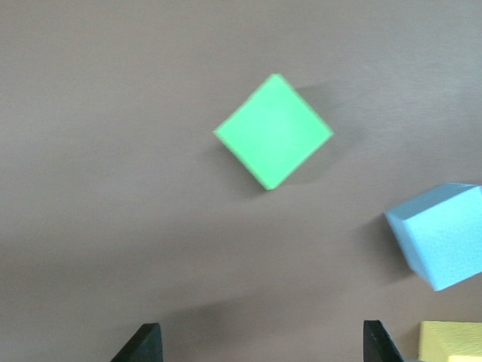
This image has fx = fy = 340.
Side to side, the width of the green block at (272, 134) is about 0.062 meters.
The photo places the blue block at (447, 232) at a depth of 0.249 meters.
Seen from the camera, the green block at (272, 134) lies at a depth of 0.248 meters.
